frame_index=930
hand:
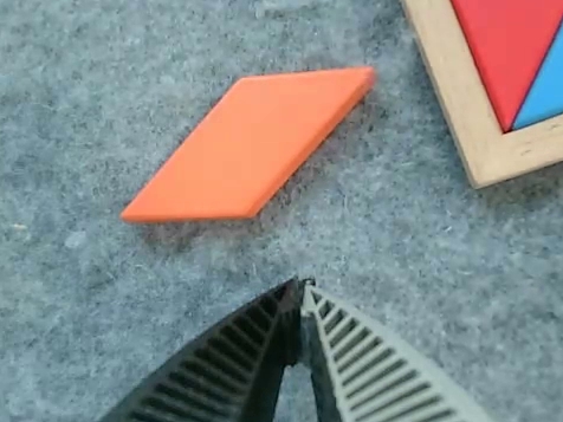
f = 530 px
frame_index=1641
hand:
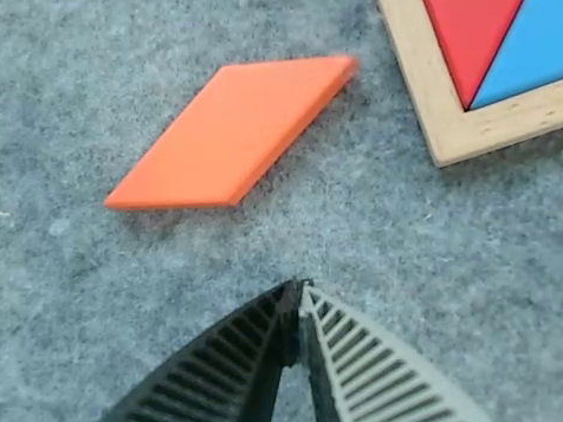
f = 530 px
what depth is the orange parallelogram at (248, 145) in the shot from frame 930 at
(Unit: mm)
132 mm.

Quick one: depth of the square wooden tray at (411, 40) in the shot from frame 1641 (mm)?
125 mm.

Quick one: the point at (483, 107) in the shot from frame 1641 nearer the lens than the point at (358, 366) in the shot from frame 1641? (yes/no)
No.

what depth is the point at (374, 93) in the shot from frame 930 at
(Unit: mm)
135 mm.

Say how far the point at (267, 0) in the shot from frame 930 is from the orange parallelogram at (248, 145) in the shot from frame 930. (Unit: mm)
42 mm.

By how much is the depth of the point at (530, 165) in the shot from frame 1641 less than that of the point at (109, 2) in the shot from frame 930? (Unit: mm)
32 mm.

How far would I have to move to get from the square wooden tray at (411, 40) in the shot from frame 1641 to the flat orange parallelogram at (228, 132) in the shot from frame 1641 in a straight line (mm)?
49 mm.

